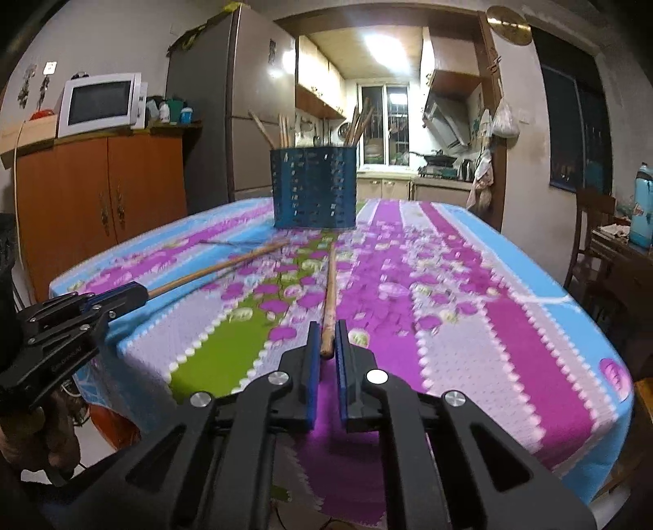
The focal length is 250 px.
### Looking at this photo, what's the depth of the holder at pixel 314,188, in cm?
I'd say 38.0 centimeters.

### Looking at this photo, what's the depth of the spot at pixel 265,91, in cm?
I'd say 102.4 centimeters.

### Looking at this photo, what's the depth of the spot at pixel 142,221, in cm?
I'd say 81.2 centimeters.

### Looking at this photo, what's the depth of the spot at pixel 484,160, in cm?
I'd say 125.3 centimeters.

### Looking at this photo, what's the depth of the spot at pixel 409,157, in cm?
I'd say 331.3 centimeters.

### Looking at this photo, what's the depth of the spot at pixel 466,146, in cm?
I'd say 186.9 centimeters.

